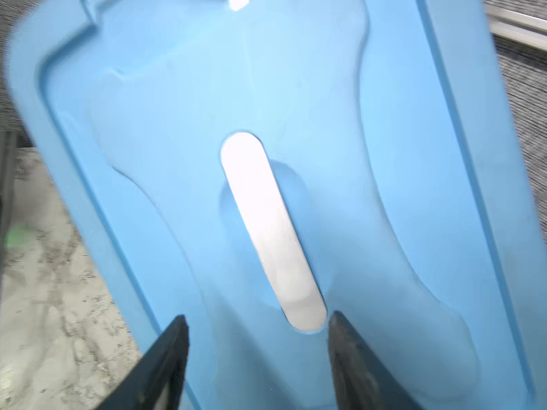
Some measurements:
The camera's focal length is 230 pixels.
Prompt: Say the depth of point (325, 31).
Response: About 0.102 meters.

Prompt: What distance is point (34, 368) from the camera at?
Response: Its depth is about 0.278 meters.

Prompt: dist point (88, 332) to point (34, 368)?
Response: Just about 0.061 meters.

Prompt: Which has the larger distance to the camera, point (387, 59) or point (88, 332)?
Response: Point (88, 332) sits farther back.

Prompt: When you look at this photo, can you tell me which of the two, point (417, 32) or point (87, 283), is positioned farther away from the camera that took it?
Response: Point (87, 283) is further.

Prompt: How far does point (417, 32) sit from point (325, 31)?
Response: Best guess: 0.038 meters.

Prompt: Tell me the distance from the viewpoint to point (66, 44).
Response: The depth is 0.103 meters.

